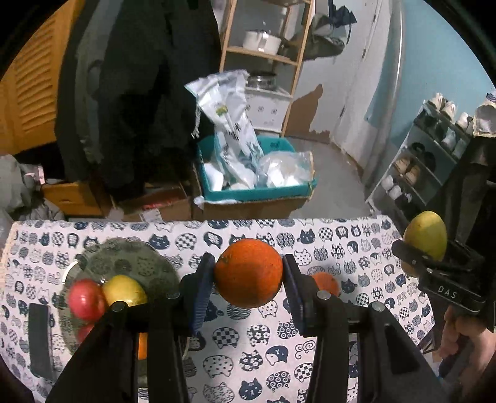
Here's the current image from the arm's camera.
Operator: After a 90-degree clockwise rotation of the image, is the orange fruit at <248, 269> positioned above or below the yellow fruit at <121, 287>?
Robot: Below.
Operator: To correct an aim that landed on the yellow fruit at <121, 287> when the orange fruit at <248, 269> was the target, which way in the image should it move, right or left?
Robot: Right.
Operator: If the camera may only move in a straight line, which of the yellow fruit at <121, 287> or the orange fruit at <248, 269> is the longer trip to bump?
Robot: The yellow fruit.
